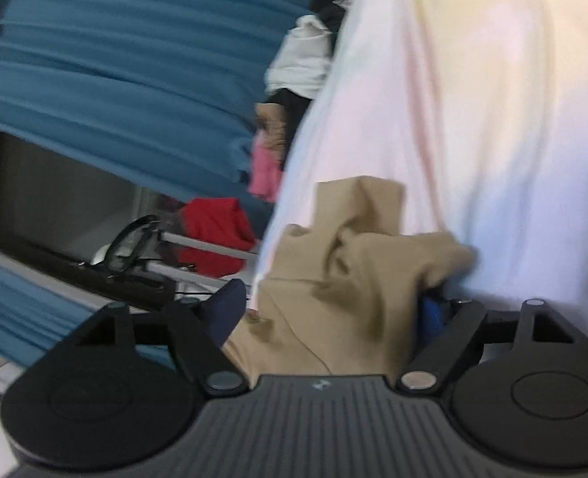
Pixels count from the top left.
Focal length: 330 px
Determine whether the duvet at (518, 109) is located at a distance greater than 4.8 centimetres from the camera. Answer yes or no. yes
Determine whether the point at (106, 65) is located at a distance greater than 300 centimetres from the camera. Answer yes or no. no
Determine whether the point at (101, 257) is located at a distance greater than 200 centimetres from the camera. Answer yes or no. no
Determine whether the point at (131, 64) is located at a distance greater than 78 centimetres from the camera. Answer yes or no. yes
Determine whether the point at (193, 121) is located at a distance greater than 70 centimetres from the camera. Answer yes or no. yes
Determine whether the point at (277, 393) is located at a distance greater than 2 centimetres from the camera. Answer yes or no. yes
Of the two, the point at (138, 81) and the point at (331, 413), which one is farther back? the point at (138, 81)
